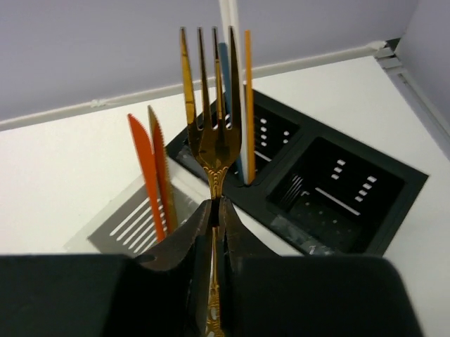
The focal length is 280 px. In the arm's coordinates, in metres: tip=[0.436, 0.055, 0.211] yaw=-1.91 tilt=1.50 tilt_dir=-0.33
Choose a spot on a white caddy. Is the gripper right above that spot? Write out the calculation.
White caddy: at (130, 226)
Where the gripper would land: (244, 287)
Offset right in the picture ≈ -0.086 m
Offset up in the picture ≈ 0.028 m
Picture right, in the arm's axes = (cos(yaw), sin(yaw)) = (cos(-1.91), sin(-1.91)) = (-0.333, -0.943)
Picture up, in the arm's axes = (-sin(yaw), cos(yaw)) = (0.943, -0.333)
Move = offset right · picture right + offset up · picture up = -0.086 · (-0.333, -0.943) + 0.028 · (0.943, -0.333) = (0.055, 0.072) m
New position = tip + move = (0.436, 0.055) + (0.055, 0.072) = (0.491, 0.127) m
Distance to move = √(0.055² + 0.072²) = 0.091 m
Lined up (within 0.02 m)? 0.091 ≥ 0.02, so no
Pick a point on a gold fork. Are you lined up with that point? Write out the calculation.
Gold fork: at (211, 133)
Where the gripper would land: (244, 287)
Offset right in the picture ≈ 0.001 m
Offset up in the picture ≈ 0.026 m
Picture right, in the arm's axes = (cos(yaw), sin(yaw)) = (cos(-1.91), sin(-1.91)) = (-0.333, -0.943)
Picture up, in the arm's axes = (-sin(yaw), cos(yaw)) = (0.943, -0.333)
Move = offset right · picture right + offset up · picture up = 0.001 · (-0.333, -0.943) + 0.026 · (0.943, -0.333) = (0.024, -0.010) m
New position = tip + move = (0.436, 0.055) + (0.024, -0.010) = (0.460, 0.045) m
Distance to move = √(0.024² + (-0.010)²) = 0.026 m
Lined up (within 0.02 m)? 0.026 ≥ 0.02, so no
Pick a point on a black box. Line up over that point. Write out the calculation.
Black box: at (302, 151)
Where the gripper would land: (244, 287)
Offset right in the picture ≈ 0.061 m
Offset up in the picture ≈ 0.073 m
Picture right, in the arm's axes = (cos(yaw), sin(yaw)) = (cos(-1.91), sin(-1.91)) = (-0.333, -0.943)
Picture up, in the arm's axes = (-sin(yaw), cos(yaw)) = (0.943, -0.333)
Move = offset right · picture right + offset up · picture up = 0.061 · (-0.333, -0.943) + 0.073 · (0.943, -0.333) = (0.049, -0.082) m
New position = tip + move = (0.436, 0.055) + (0.049, -0.082) = (0.485, -0.027) m
Distance to move = √(0.049² + (-0.082)²) = 0.096 m
Lined up to begin with (within 0.02 m)? 0.096 ≥ 0.02, so no
